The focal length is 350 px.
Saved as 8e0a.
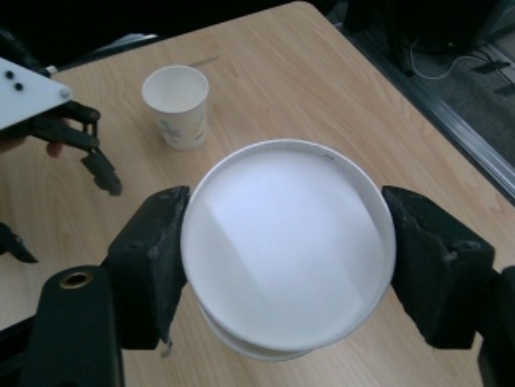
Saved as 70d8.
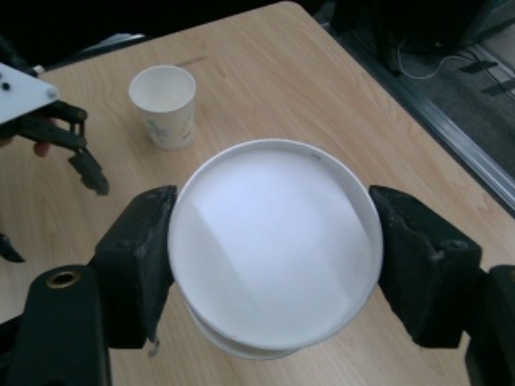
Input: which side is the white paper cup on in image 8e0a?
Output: left
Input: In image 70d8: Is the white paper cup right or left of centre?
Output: left
